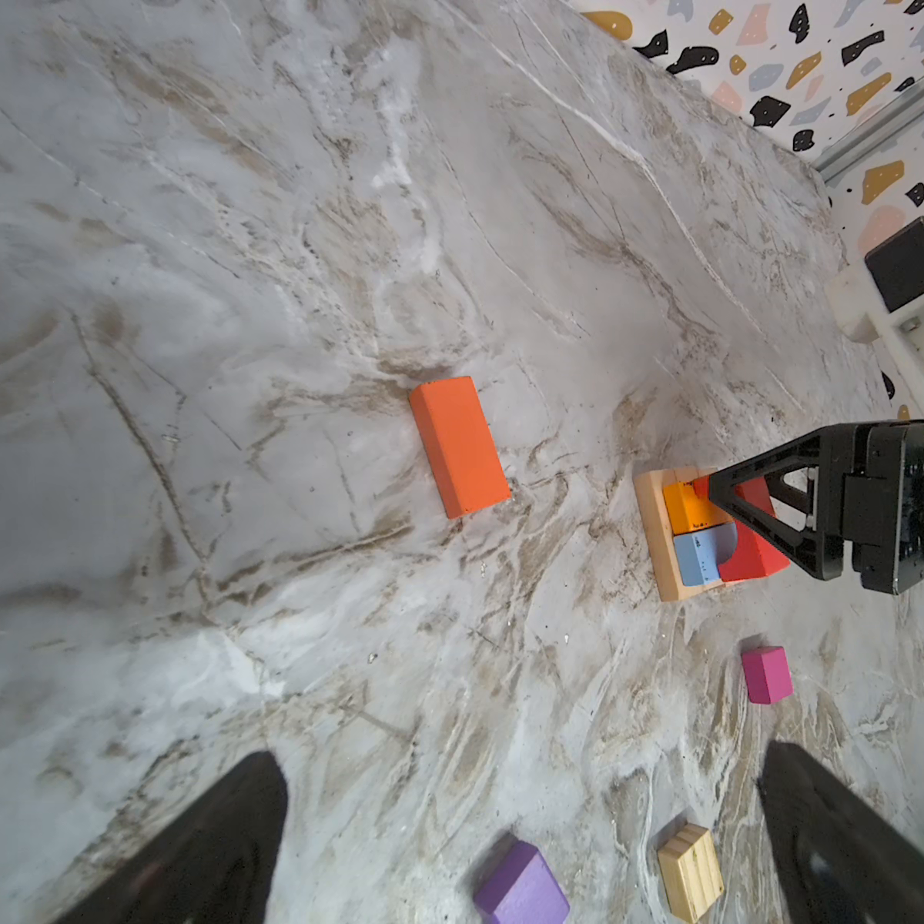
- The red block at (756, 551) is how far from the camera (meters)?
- The depth is 0.301 meters.
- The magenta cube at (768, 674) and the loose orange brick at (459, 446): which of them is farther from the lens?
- The magenta cube is the more distant one.
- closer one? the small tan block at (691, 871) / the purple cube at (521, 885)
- The purple cube is in front.
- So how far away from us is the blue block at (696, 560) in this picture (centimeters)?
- It's about 30.8 centimeters away.
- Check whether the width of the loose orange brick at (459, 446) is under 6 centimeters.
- Yes.
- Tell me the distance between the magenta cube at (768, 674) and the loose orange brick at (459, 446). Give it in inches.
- Roughly 10.0 inches.
